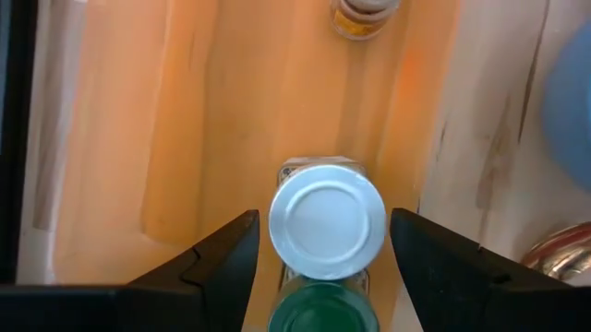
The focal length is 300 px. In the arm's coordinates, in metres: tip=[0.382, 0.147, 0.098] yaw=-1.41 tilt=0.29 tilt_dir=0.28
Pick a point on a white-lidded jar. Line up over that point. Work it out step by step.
White-lidded jar: pixel (328, 219)
Where the gripper would land: (325, 220)
Error right in the picture ≈ 0.001 m
Error up in the picture ≈ 0.001 m
Picture right, in the arm's axes = (cos(yaw), sin(yaw)) = (cos(-1.41), sin(-1.41)) = (0.160, -0.987)
Picture up, in the arm's axes = (-sin(yaw), cos(yaw)) = (0.987, 0.160)
Move = error right × picture right + error up × picture up = 0.001 × (0.160, -0.987) + 0.001 × (0.987, 0.160) = (0.001, -0.001) m
Target = tip + move = (0.382, 0.147) + (0.001, -0.001) = (0.383, 0.146) m
Length of the move = √(0.001² + (-0.001)²) = 0.001 m
Lined up before the move (within 0.02 m)? 0.001 < 0.02, so yes
